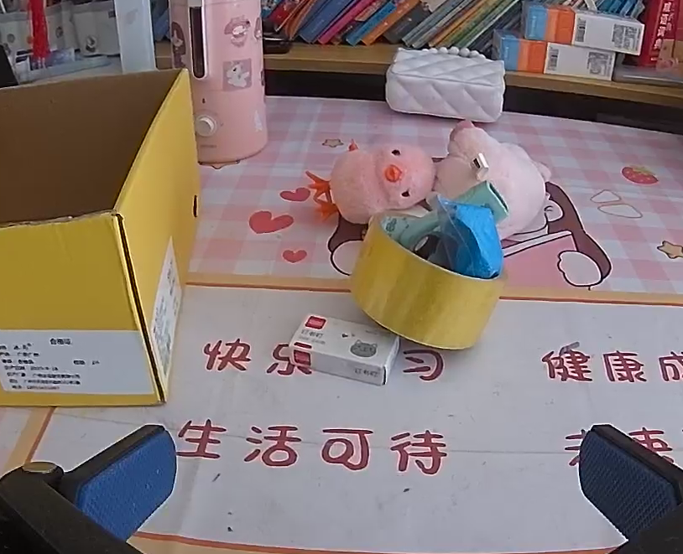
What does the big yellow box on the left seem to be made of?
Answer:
It seems to be made of cardboard.
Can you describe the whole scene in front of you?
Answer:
You are looking at a table with a pink and white printed cover that has red Chinese writing on it. An open yellow box stands on the left, and a roll of tape, a small white box, pink plush toys and a white purse are on the table. Books and a few boxes sit on a shelf at the back.
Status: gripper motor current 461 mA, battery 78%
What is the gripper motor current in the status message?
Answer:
461 mA
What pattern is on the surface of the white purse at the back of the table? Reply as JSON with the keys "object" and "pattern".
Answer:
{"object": "white purse", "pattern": "quilted diamonds"}
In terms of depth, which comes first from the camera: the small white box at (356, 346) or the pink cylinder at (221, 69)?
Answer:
the small white box
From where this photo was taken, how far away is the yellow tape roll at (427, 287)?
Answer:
roughly 31.7 cm
